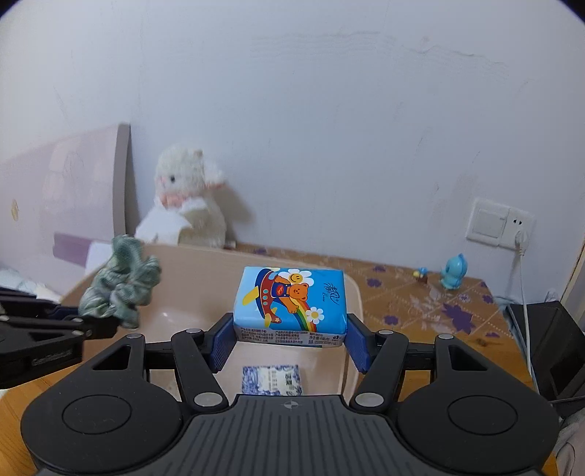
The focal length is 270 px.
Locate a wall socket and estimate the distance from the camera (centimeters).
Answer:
(499, 223), 45.0 centimeters

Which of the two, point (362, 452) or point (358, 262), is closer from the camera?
point (362, 452)

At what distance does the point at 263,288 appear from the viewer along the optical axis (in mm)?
143

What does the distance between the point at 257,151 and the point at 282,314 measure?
45.5 centimetres

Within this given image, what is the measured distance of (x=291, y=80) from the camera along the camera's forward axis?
434 mm

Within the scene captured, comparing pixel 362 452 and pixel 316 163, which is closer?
pixel 362 452

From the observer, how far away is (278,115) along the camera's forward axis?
47.2cm

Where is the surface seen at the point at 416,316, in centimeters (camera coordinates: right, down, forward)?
(20.5, 9.7, 41.1)

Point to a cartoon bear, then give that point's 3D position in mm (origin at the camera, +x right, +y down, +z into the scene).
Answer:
(291, 304), at (-1, 24, 136)

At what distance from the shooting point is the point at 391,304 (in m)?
0.44

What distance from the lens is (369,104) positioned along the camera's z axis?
42.6 centimetres

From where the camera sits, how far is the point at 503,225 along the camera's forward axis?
449mm

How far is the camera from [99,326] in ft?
0.61

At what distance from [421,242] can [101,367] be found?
1.854 feet

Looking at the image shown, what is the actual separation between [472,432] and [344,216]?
0.52 metres

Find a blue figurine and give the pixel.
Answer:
(453, 273)

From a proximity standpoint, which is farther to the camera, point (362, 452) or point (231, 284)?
point (231, 284)

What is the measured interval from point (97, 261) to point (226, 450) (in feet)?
1.25

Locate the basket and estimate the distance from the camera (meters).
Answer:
(205, 264), 0.331 meters

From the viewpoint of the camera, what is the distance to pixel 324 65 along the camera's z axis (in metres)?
0.41

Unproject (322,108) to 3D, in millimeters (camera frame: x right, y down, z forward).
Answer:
(56, -274, 448)
